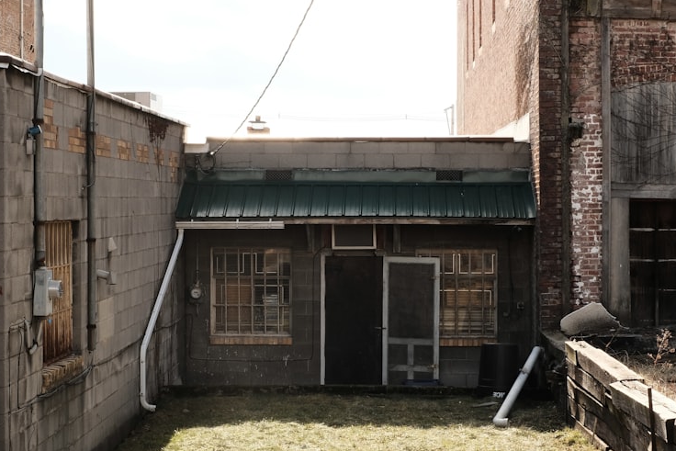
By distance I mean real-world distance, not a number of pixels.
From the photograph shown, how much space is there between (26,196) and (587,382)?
648 cm

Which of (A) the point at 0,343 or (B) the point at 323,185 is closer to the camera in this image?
(A) the point at 0,343

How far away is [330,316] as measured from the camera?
1426 cm

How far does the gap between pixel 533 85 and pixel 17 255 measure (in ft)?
28.2

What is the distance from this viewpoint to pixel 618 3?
13.1m

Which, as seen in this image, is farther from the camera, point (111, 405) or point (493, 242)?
point (493, 242)

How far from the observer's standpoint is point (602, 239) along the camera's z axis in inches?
523

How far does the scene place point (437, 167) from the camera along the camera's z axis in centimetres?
1443

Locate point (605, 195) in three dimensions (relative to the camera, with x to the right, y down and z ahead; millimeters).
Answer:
(3979, -450, 13247)

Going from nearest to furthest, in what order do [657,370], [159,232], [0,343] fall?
[0,343] → [657,370] → [159,232]

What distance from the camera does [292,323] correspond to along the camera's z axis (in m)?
14.3

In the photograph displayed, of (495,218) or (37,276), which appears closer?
(37,276)

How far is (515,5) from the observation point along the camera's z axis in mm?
15306

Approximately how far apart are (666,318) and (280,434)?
20.9 ft

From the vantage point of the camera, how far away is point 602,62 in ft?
43.1

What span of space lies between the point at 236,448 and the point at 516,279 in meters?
5.79

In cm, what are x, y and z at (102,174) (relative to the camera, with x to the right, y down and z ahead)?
(-268, -58, 1025)

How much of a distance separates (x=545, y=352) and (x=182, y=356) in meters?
5.64

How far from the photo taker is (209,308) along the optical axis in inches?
566

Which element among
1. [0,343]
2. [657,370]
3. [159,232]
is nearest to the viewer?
[0,343]

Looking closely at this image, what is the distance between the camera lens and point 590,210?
1329 centimetres

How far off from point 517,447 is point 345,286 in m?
4.80

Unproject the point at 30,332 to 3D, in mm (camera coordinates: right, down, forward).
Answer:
(-2755, 956, 8071)
